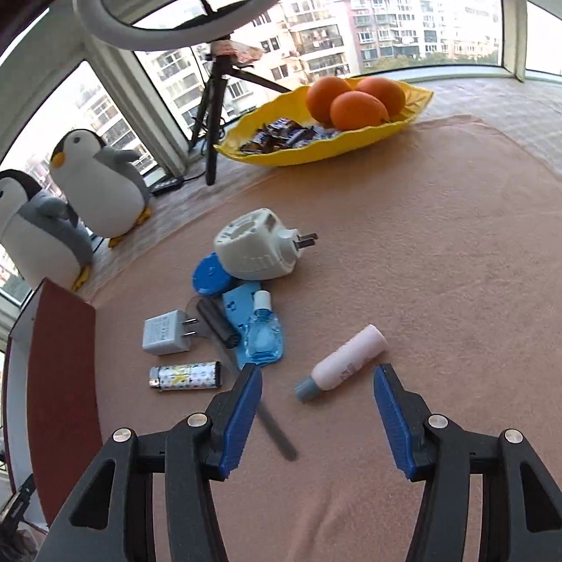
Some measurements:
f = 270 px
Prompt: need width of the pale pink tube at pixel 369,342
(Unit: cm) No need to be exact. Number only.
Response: 2

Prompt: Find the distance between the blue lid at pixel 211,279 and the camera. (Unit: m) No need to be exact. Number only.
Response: 0.24

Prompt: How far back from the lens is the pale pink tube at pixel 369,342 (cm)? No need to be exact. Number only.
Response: 17

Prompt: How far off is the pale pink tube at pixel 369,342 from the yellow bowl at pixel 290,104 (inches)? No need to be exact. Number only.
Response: 15

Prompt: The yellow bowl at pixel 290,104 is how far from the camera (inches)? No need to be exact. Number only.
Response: 13

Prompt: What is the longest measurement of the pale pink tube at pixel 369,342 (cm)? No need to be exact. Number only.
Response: 7

